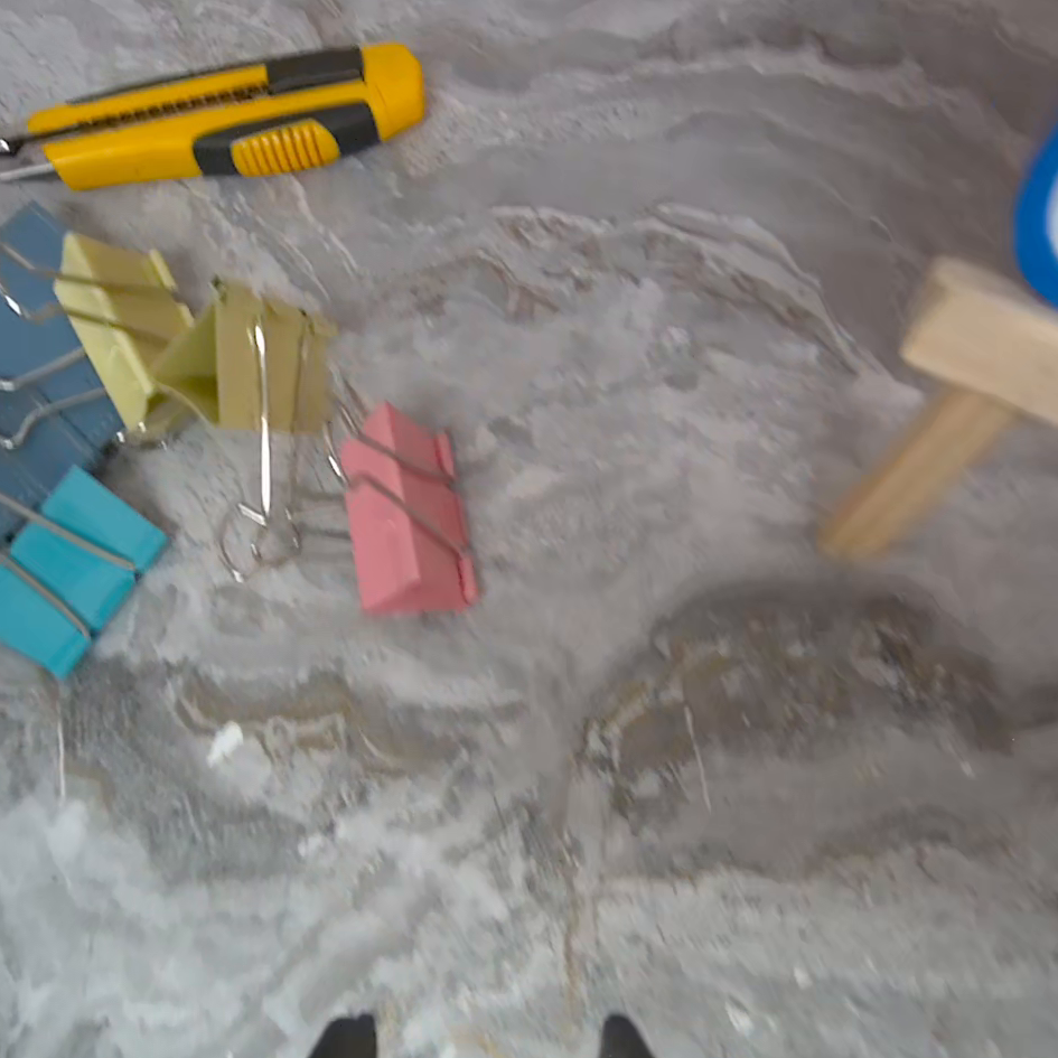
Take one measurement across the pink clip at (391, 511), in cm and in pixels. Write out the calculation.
Real size ≈ 3.4 cm
Edges: (348, 519), (459, 500)
Apparent size = √((459 - 348)² + (519 - 500)²) = 113 px
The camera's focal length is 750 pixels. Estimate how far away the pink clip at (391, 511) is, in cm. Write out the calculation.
Distance = focal length · real size / apparent size = 750 · 3.4 / 113 = 22.6 cm
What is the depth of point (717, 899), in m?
0.20
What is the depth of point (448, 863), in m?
0.21
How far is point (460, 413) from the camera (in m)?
0.24
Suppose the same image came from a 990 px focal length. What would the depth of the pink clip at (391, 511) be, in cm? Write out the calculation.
Distance = focal length · real size / apparent size = 990 · 3.4 / 113 = 29.8 cm
